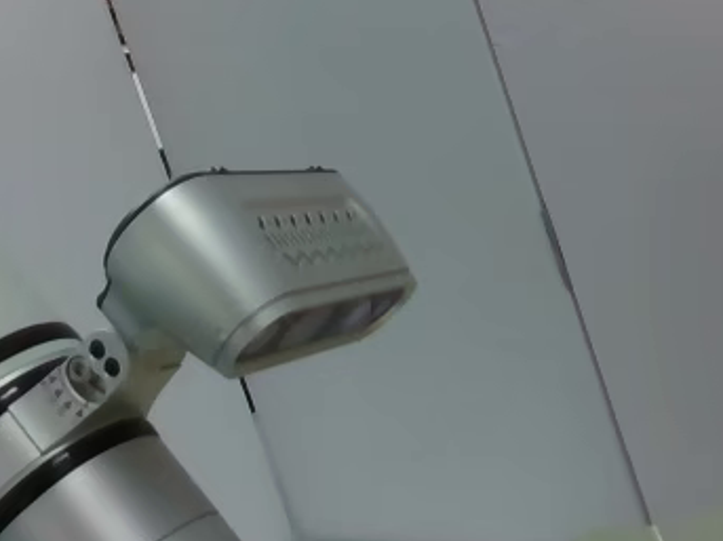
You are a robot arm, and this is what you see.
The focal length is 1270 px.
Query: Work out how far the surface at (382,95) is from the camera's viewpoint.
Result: 30.9 inches
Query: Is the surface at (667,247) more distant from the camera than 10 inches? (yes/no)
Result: yes
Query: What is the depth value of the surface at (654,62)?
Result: 24.2 inches
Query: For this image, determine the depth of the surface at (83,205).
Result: 38.7 inches
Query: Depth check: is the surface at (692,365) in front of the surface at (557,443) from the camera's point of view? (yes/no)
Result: yes
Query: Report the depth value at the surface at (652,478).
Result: 27.7 inches
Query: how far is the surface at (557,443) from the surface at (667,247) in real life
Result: 6.5 inches
